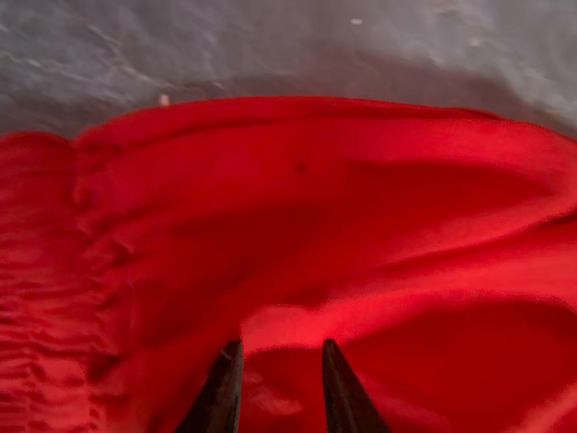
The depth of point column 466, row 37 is 4.3 inches.
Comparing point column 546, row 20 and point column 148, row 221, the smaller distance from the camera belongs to point column 148, row 221.
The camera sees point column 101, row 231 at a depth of 2.9 inches.
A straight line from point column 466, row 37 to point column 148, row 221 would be 5.9 inches long.
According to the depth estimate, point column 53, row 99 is 2.8 inches from the camera.
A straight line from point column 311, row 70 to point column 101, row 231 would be 3.5 inches long.
